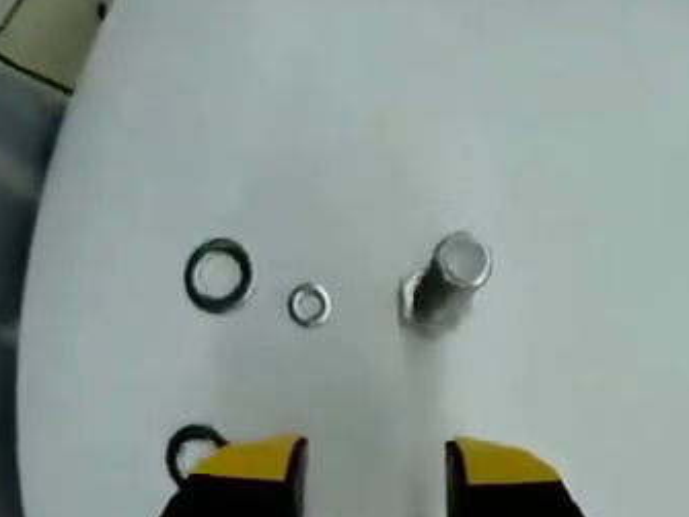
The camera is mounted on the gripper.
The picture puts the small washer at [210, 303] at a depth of 19 centimeters.
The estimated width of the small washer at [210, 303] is 3 centimeters.
